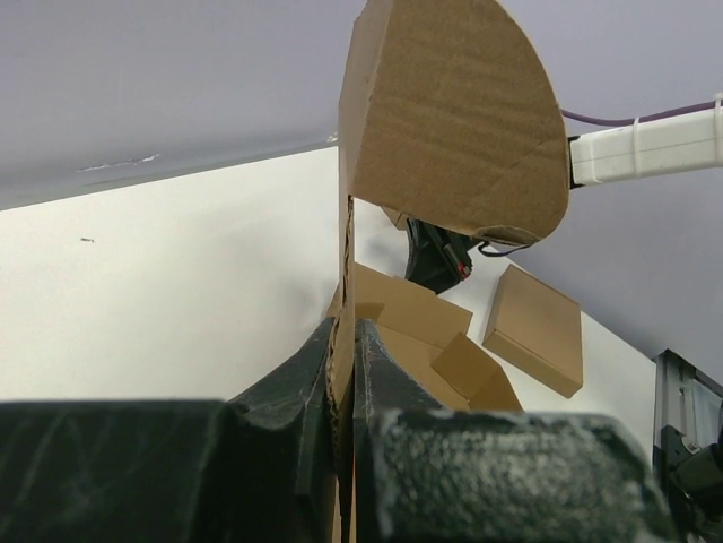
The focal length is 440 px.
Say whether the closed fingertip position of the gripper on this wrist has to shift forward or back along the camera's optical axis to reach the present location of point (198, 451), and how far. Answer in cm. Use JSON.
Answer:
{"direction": "back", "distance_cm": 11.7}

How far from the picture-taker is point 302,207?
0.66 meters

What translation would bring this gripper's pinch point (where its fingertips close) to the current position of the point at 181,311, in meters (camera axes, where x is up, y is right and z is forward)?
(-0.019, -0.175, 0.279)

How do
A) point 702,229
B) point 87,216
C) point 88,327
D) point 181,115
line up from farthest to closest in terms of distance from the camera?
point 702,229 > point 181,115 > point 87,216 > point 88,327

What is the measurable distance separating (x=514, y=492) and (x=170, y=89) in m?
0.64

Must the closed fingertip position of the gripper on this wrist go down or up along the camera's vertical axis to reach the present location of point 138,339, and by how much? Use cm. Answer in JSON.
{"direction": "down", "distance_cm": 4.0}

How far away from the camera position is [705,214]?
2.201ft

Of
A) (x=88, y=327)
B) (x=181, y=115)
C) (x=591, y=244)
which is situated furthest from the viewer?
(x=591, y=244)

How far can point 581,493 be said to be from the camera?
1.18 inches

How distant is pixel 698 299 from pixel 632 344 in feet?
0.43

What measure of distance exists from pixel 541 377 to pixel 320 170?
1.593 ft

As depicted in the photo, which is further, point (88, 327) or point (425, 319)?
point (425, 319)

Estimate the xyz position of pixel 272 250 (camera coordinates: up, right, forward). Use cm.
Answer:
(3.2, -11.8, 55.7)

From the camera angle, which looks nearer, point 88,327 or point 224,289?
point 88,327

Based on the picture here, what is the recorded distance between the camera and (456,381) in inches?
19.46

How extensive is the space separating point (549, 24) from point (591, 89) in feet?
0.41

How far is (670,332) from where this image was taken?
74.7 centimetres

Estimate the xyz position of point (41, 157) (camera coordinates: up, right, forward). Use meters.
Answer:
(0.130, -0.358, 0.481)

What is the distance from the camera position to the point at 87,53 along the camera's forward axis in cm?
45.3

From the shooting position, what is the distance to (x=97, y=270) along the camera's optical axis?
1.393ft

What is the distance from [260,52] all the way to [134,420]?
712 mm

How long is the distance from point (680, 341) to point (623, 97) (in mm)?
415

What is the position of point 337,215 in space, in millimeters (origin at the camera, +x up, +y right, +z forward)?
(93, -45, 685)

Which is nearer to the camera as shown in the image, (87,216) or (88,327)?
(88,327)

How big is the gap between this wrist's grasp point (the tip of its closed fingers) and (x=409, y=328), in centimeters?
38.0

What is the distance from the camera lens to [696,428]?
640mm

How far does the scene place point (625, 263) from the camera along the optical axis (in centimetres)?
75.1
